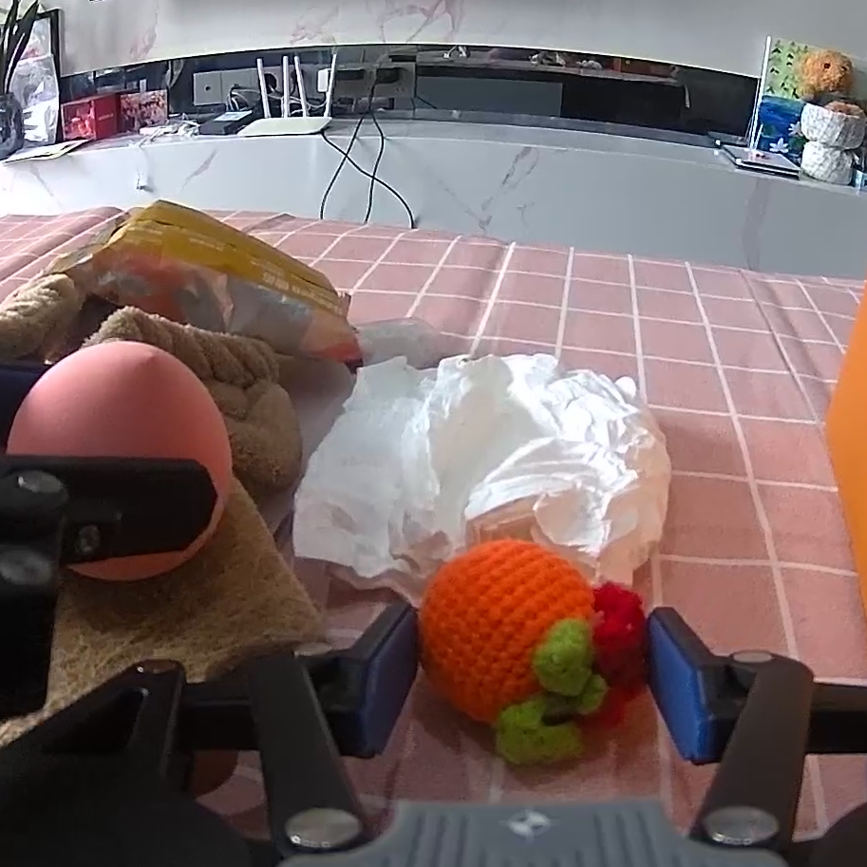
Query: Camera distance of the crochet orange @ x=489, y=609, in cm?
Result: It's roughly 13.3 cm from the lens.
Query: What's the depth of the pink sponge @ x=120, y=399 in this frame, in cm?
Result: Somewhere near 11.8 cm.
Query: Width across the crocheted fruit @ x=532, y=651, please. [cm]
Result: 4.7 cm wide.
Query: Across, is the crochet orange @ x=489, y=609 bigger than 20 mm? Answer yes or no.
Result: Yes
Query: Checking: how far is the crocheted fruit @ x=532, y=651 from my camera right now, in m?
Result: 0.131 m or so.
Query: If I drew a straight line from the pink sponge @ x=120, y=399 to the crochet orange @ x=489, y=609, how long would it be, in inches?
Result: About 3.2 in.
